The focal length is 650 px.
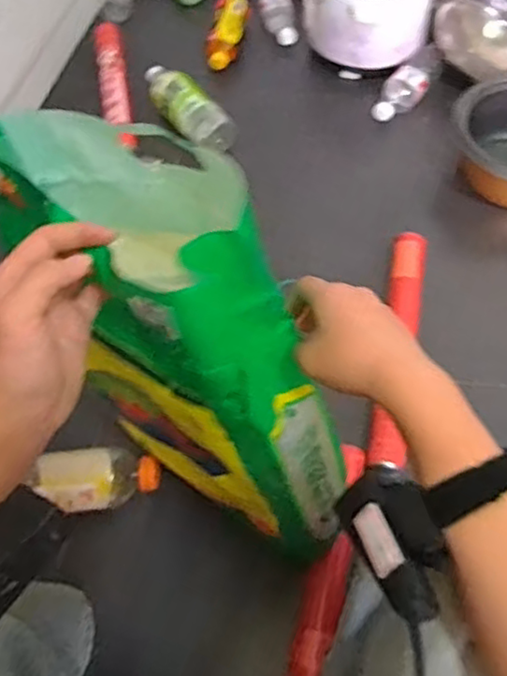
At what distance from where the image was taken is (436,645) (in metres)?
0.37

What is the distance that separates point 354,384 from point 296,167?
84.2cm

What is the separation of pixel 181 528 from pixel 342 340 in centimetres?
51.4

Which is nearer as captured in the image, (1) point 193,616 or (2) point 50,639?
(2) point 50,639

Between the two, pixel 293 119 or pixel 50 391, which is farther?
pixel 293 119

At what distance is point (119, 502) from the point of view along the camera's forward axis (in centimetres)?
89.6

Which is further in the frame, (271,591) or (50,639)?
(271,591)

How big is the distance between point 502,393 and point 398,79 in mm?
633

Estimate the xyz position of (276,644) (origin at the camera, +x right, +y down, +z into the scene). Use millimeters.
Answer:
(34, 333, 812)

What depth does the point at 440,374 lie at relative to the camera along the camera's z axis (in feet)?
1.26

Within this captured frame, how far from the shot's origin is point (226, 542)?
33.33 inches

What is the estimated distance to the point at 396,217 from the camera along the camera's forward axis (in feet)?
3.65

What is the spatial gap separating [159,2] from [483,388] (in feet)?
3.74

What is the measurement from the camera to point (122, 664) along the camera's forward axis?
0.82 metres

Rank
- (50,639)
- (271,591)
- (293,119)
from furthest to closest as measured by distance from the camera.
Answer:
(293,119) > (271,591) > (50,639)

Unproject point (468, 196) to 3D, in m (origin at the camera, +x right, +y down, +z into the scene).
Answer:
(0.382, -0.254, 1.089)

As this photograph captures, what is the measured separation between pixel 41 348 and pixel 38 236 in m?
0.07

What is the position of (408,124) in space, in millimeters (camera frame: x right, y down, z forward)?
(299, -413, 1169)

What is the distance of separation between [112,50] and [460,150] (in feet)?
2.35

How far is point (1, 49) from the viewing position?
3.530ft

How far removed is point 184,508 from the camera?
33.64 inches

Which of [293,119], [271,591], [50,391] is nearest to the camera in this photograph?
[50,391]

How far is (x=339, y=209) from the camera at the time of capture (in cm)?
112.6
